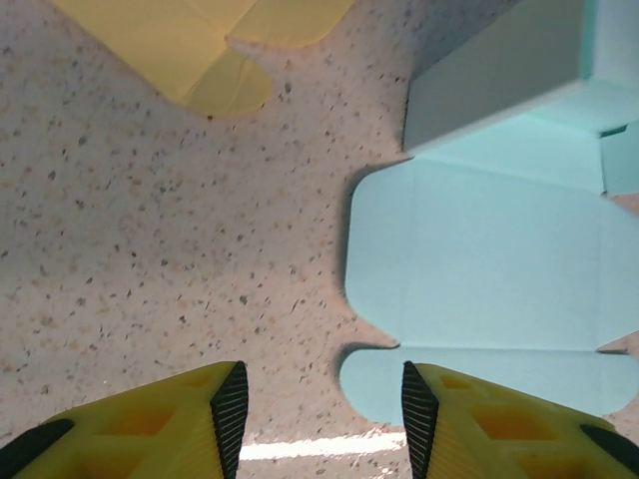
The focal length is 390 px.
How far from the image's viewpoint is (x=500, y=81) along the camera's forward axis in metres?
0.146

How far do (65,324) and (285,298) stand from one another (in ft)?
0.304

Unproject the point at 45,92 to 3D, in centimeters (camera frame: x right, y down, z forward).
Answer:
(-11.4, -6.1, 16.0)

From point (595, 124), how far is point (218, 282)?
0.814 ft

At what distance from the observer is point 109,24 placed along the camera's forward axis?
0.166 meters

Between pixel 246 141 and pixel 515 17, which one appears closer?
pixel 515 17

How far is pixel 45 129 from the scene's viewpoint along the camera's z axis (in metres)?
0.159

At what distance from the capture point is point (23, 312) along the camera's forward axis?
0.506 feet

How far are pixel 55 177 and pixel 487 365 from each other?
0.234 meters

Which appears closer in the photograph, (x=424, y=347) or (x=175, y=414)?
(x=175, y=414)

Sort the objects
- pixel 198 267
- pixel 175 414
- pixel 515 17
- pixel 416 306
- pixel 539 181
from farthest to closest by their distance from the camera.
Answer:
pixel 539 181, pixel 416 306, pixel 198 267, pixel 515 17, pixel 175 414

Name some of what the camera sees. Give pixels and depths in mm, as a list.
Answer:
- speckled table [150,230]: 170 mm
- light blue paper box [500,269]: 225 mm

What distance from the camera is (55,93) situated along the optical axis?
0.528ft

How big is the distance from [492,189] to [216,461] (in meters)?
0.208

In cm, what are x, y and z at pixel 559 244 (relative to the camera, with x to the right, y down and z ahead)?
(14.9, 0.4, 23.9)

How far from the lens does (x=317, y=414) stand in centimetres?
18.8

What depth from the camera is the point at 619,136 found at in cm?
24.8

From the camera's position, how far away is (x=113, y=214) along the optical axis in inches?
6.52
